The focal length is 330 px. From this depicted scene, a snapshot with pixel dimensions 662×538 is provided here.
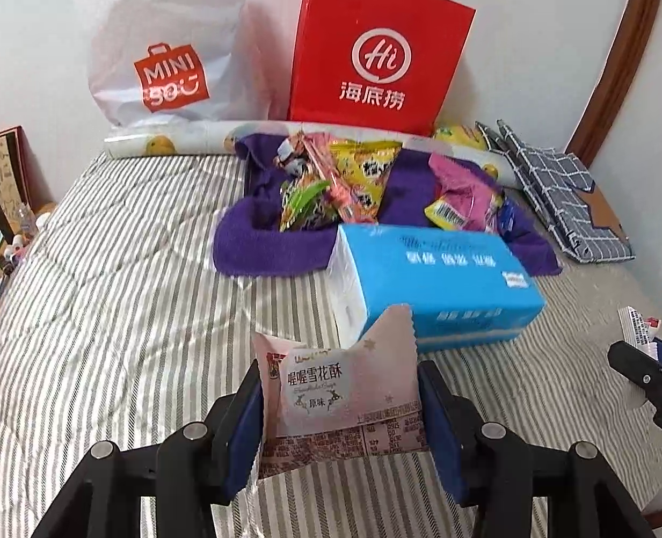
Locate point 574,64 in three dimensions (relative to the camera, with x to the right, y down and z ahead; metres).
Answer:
(0.521, -0.458, 0.465)

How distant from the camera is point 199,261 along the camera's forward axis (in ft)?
0.88

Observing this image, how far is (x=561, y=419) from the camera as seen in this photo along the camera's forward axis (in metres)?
0.20

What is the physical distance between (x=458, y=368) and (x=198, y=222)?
0.27m

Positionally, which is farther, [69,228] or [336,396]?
[69,228]

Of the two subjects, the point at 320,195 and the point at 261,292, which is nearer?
the point at 261,292

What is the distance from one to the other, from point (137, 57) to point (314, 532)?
497 mm

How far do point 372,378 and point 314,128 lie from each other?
0.38 metres

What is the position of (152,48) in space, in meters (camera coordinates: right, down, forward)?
(-0.220, -0.271, 0.292)

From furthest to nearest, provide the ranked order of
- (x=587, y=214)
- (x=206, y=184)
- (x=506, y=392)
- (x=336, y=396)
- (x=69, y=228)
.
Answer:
(x=587, y=214)
(x=206, y=184)
(x=69, y=228)
(x=506, y=392)
(x=336, y=396)

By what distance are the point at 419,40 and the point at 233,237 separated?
37.3 centimetres

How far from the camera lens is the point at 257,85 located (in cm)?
39.9

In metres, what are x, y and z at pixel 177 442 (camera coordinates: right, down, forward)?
(-0.039, 0.042, 0.068)

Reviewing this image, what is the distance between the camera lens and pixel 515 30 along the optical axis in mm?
428

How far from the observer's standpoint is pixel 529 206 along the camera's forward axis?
0.48 metres

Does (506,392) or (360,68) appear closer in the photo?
(506,392)

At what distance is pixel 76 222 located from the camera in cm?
27.6

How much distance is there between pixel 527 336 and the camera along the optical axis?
0.874 feet

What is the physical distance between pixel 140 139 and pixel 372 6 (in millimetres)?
348

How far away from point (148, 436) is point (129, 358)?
59 millimetres

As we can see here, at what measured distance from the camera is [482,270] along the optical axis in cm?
22.5

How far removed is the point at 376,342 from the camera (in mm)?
104

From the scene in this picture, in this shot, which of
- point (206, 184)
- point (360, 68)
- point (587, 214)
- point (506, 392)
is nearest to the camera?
point (506, 392)
